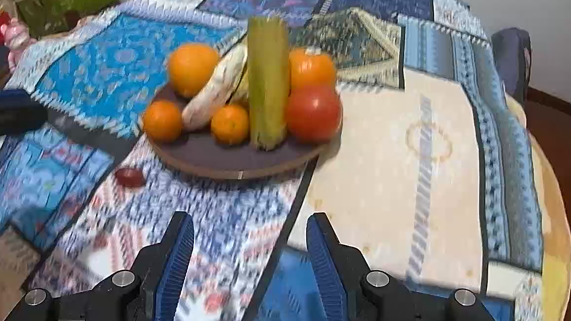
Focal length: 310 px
[request] Does the red tomato seen at (312, 107) measure more than 33 millimeters in width?
1) No 2) Yes
[reply] 2)
[request] If the red tomato seen at (312, 107) stays put, which way does the dark plate seen at (195, 153) go to reach it, right or left?
1) right 2) left
[reply] 1)
